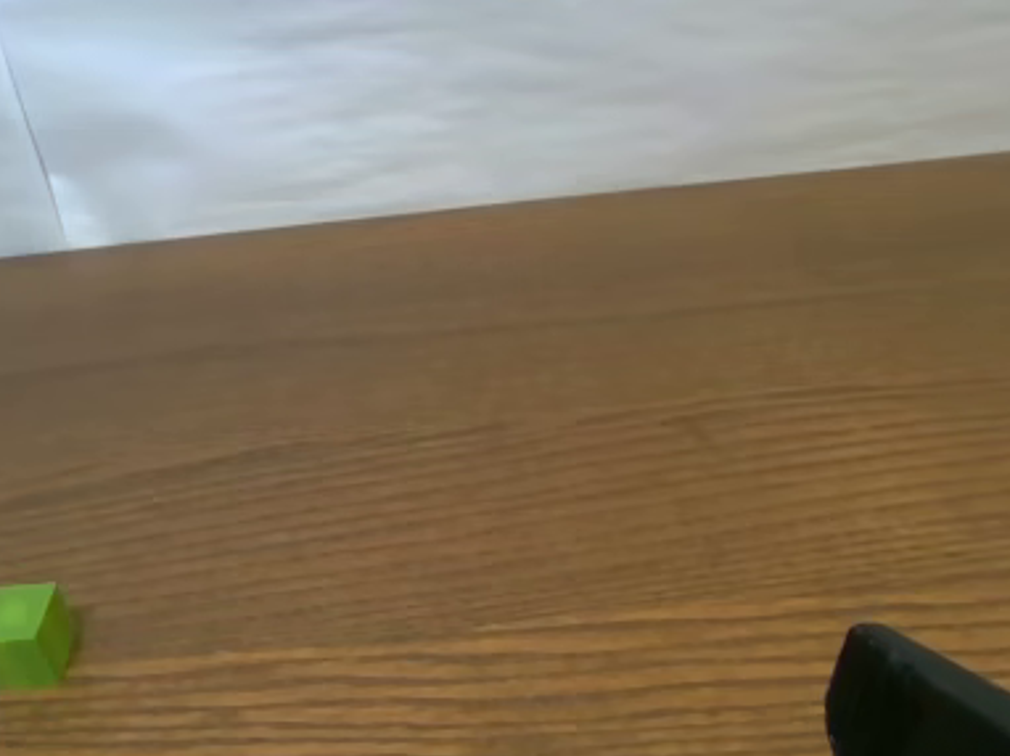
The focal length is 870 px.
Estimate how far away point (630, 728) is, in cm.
27.4
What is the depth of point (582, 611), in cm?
31.4
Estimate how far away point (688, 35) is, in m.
0.559
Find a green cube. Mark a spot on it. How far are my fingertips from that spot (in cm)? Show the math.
Where the fingertips would meet: at (412, 659), depth ≈ 9.8 cm
Green cube: at (22, 619), depth ≈ 30.0 cm
Forward = object depth - fingertip depth = 30.0 - 9.8 = 20.2 cm
Right of the fingertips ≈ -13.5 cm
Down from the fingertips ≈ 4.7 cm
Distance = sqrt(forward^2 + right^2 + down^2) = sqrt(20.2^2 + (-13.5)^2 + 4.7^2) = 24.7 cm
